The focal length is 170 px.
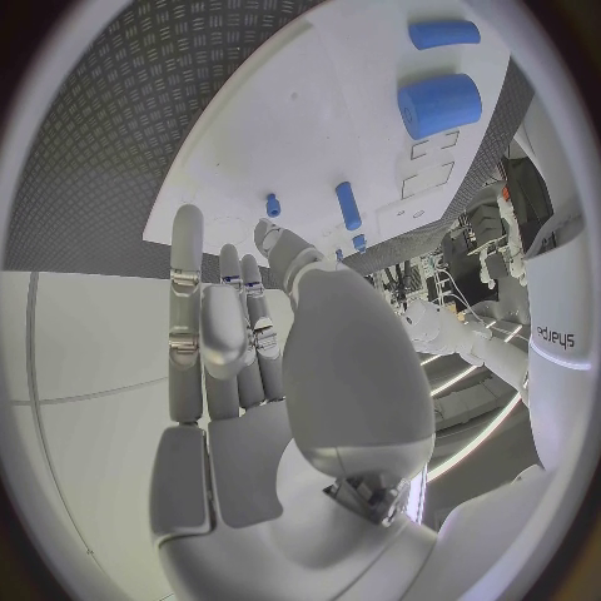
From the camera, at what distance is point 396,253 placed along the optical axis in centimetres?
49.0

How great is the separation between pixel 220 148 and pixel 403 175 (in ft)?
0.584

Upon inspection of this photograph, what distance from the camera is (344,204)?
15.2 cm

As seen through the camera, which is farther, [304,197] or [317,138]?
[304,197]

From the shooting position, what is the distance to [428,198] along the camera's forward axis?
200 millimetres

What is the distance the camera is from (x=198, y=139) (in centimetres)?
8.6

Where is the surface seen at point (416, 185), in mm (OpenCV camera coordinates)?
(144, -108, 154)

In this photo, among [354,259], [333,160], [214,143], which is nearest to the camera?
[214,143]

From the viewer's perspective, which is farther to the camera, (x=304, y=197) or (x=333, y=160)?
(x=304, y=197)

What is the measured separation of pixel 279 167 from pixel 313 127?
39 millimetres

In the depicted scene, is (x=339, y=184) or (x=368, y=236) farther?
(x=368, y=236)

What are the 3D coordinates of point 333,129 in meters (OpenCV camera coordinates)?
(0.029, -0.102, 0.101)

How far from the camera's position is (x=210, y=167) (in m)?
0.108

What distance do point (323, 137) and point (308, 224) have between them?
124 mm

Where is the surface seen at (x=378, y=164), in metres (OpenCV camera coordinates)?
(0.086, -0.111, 0.141)

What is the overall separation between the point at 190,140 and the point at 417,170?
0.209 meters

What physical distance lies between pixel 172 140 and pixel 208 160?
0.106ft

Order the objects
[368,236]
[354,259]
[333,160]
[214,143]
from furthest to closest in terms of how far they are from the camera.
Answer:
[354,259] → [368,236] → [333,160] → [214,143]

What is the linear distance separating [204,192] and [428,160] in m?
0.225

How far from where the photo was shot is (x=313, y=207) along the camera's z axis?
191 mm

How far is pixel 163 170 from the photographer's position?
0.333 ft

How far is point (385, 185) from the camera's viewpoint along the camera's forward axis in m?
0.173

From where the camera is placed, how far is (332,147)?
116 mm
